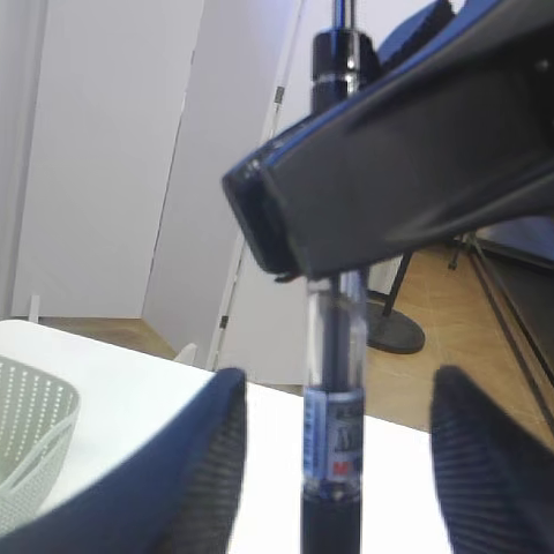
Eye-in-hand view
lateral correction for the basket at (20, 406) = Left.
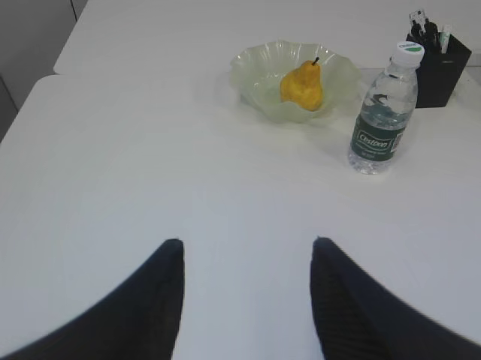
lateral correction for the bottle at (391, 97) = Right.
